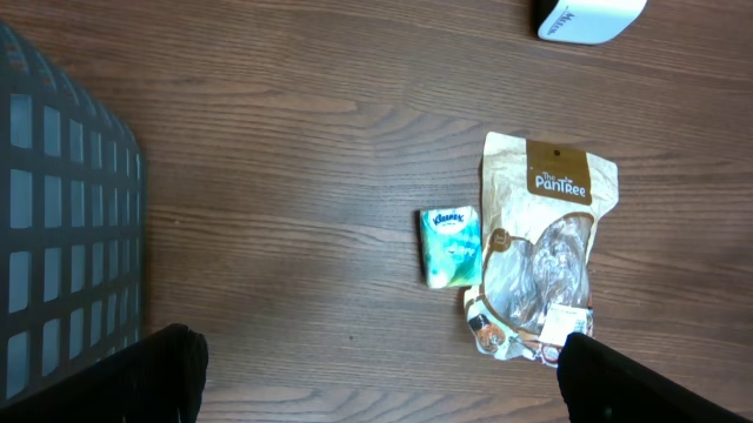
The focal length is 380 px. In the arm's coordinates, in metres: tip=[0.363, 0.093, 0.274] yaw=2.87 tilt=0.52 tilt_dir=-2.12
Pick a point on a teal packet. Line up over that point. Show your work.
Teal packet: at (451, 225)
Where the gripper would land: (333, 259)
Offset right in the image ~ 0.109 m
Offset up in the image ~ 0.034 m
Image right, in the arm's axes = (cos(yaw), sin(yaw)) = (cos(2.87), sin(2.87)) = (-0.963, 0.268)
Image up, in the arm's axes = (-sin(yaw), cos(yaw)) = (-0.268, -0.963)
Move = offset right * image right + offset up * image up = 0.109 * (-0.963, 0.268) + 0.034 * (-0.268, -0.963) = (-0.114, -0.004) m
New position = tip + move = (0.363, 0.093) + (-0.114, -0.004) = (0.249, 0.089) m
Distance to move = sqrt((-0.114)**2 + (-0.004)**2) = 0.114 m
Already lined up (within 0.02 m)? 0.114 >= 0.02, so no
